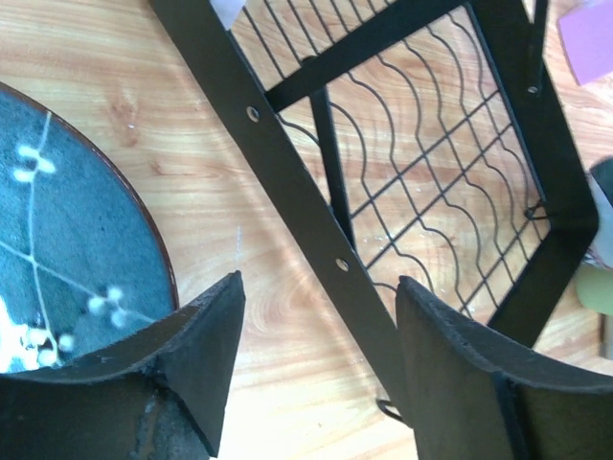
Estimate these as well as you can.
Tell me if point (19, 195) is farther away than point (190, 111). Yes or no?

No

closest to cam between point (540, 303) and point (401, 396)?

Point (401, 396)

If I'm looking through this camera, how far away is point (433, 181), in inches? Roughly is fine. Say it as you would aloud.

Fifteen inches

